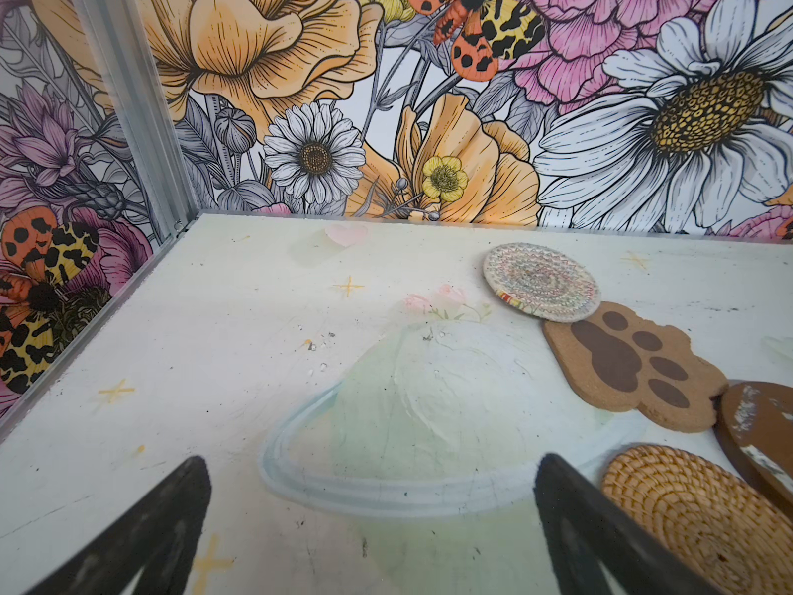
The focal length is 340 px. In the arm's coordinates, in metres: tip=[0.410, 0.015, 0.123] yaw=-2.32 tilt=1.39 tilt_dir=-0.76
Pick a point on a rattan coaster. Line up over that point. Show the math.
Rattan coaster: at (715, 519)
Spot straight below the gripper: below the picture
Gap right in the picture ≈ 0.193 m
Gap up in the picture ≈ 0.028 m
Picture right, in the arm's axes = (cos(yaw), sin(yaw)) = (cos(-2.32), sin(-2.32)) = (-0.681, -0.732)
Picture up, in the arm's axes = (-sin(yaw), cos(yaw)) = (0.732, -0.681)
Move = gap right · picture right + gap up · picture up = 0.193 · (-0.681, -0.732) + 0.028 · (0.732, -0.681) = (-0.111, -0.160) m
Target = tip + move = (0.410, 0.015) + (-0.111, -0.160) = (0.299, -0.145) m
Length of the move = √((-0.111)² + (-0.160)²) = 0.195 m
Lined up already (within 0.02 m)? 0.195 ≥ 0.02, so no
